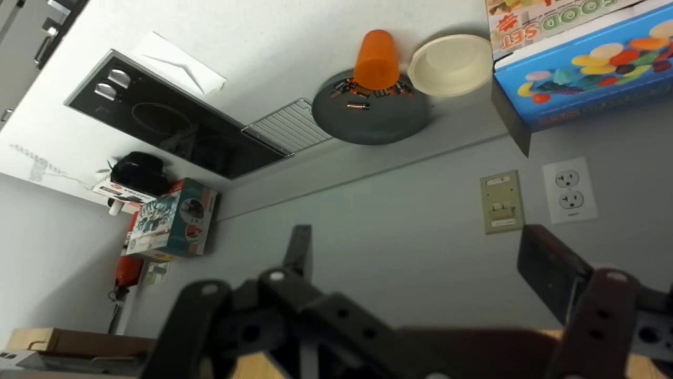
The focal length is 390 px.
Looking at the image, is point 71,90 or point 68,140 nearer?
point 71,90

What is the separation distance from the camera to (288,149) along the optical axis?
1.110 m

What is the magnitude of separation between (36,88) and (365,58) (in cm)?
83.3

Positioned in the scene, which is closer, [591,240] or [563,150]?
[591,240]

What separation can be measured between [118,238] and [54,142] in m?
0.576

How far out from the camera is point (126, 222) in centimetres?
167.7

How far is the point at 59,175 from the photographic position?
1402 millimetres

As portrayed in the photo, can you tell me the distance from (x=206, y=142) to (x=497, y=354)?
1.119 m

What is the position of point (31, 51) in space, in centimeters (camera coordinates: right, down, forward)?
(-65.9, -29.9, 83.1)

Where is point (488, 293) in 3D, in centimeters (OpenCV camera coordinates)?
(25.8, 17.9, 66.4)

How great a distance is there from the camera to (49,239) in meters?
1.481

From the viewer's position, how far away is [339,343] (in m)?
0.083

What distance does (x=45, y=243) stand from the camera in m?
1.468

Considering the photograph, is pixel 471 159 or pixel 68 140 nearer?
pixel 471 159

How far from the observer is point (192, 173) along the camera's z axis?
1.312 metres

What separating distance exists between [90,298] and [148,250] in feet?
1.648

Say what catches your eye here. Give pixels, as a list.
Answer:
- cabinet (258, 366)

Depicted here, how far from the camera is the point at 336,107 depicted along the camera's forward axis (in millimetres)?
861
